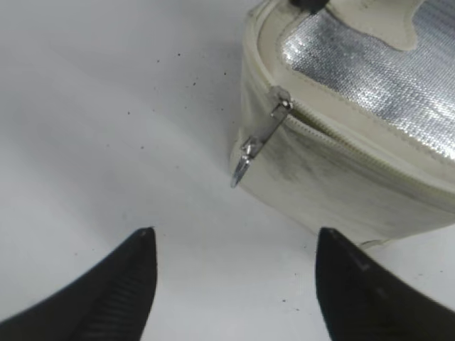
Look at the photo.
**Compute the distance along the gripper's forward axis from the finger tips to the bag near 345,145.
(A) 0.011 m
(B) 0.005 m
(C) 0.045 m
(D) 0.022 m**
(C) 0.045 m

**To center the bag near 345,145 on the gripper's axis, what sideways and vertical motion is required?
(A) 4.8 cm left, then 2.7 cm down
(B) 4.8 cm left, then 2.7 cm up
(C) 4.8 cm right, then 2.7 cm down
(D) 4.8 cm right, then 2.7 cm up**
(D) 4.8 cm right, then 2.7 cm up

